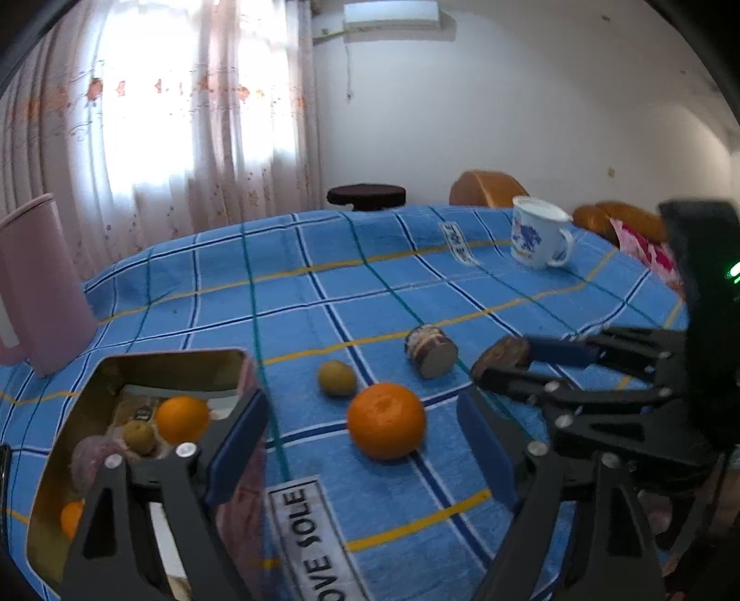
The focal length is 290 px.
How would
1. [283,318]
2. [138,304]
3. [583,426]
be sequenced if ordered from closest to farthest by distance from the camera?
[583,426], [283,318], [138,304]

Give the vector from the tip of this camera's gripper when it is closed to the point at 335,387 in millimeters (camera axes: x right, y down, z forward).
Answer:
(-18, 15, 62)

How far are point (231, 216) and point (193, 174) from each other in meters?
0.331

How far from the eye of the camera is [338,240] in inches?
15.19

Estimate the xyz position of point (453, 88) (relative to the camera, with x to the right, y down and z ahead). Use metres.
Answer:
(0.775, -1.913, 1.714)

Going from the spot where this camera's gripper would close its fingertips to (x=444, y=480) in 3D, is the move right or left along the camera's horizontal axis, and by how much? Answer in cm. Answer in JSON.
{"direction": "right", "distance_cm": 4.9}

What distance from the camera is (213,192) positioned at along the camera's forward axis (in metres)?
1.135

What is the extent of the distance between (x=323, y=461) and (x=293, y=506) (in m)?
0.035

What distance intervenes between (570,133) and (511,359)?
2.877m

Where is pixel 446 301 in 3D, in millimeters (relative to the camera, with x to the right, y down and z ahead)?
(94, -17, 305)

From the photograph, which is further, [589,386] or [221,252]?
[221,252]

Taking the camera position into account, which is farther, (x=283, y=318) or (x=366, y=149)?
(x=366, y=149)

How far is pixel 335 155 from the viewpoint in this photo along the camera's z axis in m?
2.253

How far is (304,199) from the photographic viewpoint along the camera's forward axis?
2087 mm

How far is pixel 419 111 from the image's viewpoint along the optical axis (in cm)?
190.9

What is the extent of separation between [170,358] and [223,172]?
4.581 ft

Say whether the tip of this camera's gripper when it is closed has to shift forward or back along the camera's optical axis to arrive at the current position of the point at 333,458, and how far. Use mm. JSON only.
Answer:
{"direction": "forward", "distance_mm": 27}

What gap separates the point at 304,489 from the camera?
139mm

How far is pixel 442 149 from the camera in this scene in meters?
2.052

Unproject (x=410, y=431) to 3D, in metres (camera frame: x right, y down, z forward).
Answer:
(0.027, 0.065, 0.148)

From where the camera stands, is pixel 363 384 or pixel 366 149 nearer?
pixel 363 384

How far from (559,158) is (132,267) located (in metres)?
2.936

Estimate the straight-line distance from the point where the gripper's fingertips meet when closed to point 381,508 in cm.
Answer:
7.1

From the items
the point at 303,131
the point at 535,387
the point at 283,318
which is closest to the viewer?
the point at 535,387

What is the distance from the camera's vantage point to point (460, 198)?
163.5 cm

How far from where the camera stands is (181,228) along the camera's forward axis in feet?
3.390

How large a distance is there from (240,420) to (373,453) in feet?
0.285
